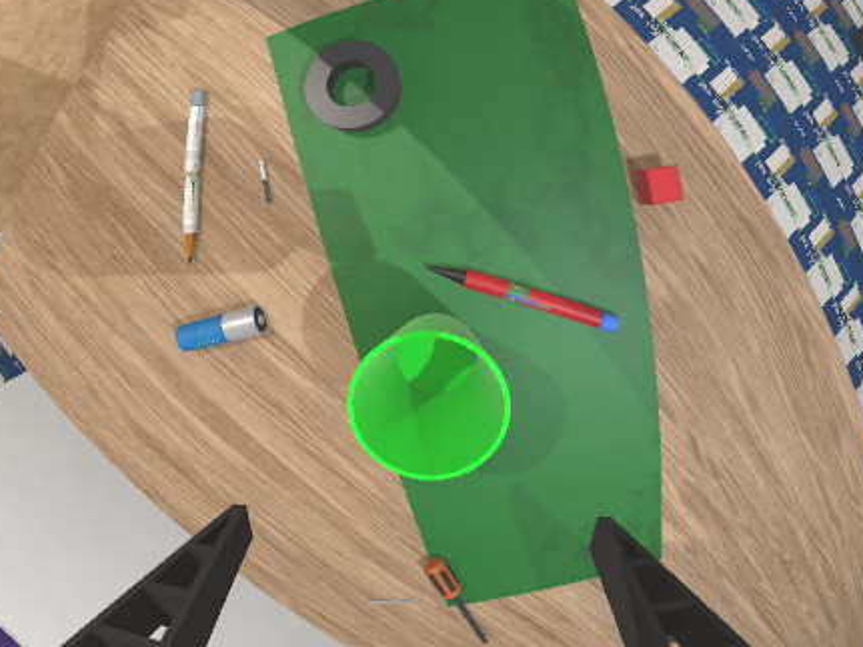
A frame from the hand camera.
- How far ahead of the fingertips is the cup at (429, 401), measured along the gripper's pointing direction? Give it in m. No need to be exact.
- The cup at (429, 401): 0.19 m.
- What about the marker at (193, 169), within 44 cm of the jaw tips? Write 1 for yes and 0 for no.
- 1
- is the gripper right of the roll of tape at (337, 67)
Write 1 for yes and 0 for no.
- 1
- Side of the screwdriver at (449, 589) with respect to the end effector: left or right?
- Going by the photo, right.
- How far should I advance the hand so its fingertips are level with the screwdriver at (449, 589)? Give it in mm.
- 186 mm in the pointing direction.
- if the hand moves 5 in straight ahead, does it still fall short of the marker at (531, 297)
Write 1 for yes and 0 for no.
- 1
